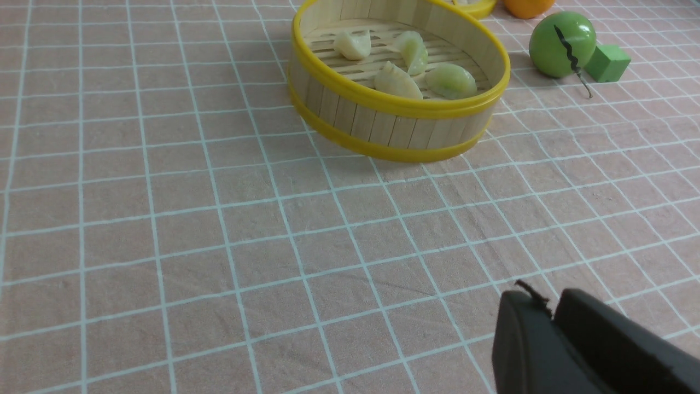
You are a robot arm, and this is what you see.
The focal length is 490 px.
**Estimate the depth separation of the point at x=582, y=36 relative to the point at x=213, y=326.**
0.268 meters

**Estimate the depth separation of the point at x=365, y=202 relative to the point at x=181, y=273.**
0.085 meters

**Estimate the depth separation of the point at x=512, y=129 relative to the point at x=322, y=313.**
0.210 meters

